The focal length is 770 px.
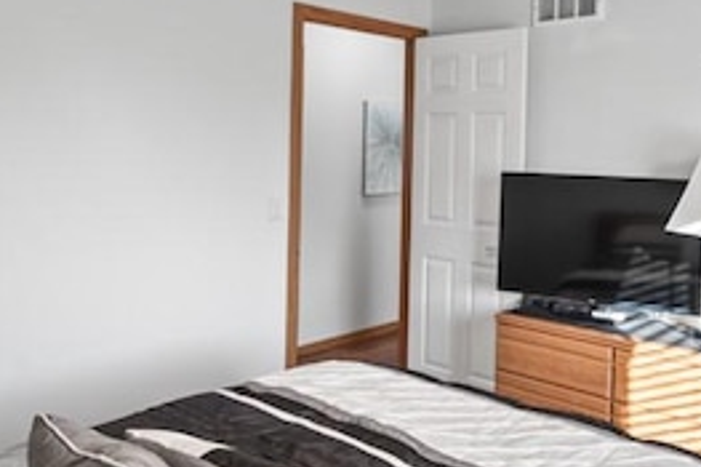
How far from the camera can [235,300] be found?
3.88 metres

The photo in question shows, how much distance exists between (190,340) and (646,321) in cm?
204

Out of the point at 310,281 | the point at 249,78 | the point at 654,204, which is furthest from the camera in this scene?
the point at 310,281

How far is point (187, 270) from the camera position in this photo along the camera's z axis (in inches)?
146

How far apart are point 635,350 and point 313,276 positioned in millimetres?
2942

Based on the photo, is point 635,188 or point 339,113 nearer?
point 635,188

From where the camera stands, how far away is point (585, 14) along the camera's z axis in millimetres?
3681

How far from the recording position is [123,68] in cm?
343

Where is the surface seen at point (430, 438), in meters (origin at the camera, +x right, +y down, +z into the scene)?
(0.22, 0.54, 2.08)

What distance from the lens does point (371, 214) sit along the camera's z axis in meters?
5.98

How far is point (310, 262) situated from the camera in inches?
221

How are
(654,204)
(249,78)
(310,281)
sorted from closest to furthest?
1. (654,204)
2. (249,78)
3. (310,281)

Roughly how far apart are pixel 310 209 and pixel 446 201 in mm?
1487

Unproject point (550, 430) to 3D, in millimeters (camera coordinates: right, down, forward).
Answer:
(550, 539, 2081)

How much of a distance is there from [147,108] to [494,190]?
1.74 metres

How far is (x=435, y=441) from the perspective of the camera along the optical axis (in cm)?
207

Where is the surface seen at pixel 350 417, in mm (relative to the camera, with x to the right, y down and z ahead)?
(17, 510, 2259)

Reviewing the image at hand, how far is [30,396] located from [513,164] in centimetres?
233

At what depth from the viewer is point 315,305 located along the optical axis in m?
5.66

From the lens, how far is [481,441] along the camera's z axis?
205 centimetres

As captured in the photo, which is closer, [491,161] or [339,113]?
[491,161]

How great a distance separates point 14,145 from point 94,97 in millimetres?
347

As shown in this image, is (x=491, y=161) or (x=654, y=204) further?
(x=491, y=161)
